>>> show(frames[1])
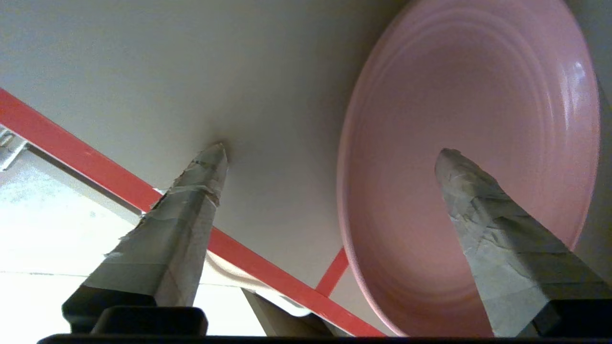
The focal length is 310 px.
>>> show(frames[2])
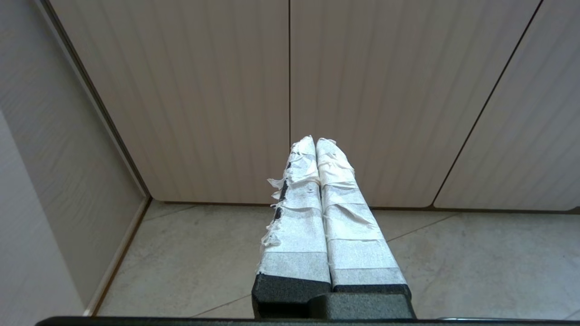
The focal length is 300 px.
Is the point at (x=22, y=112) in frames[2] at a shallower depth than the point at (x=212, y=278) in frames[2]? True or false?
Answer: True.
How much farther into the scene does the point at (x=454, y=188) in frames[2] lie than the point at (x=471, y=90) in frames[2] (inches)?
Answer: 8in.
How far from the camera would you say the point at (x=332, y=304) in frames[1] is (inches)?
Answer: 6in.
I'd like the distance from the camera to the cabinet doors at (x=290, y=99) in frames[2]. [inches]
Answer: 24in.
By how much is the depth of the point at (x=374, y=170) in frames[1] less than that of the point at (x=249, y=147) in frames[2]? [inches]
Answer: 23in.
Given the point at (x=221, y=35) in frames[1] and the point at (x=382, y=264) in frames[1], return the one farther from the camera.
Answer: The point at (x=382, y=264) in frames[1].
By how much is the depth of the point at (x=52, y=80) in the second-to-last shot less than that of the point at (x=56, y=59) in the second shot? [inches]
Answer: 18in.
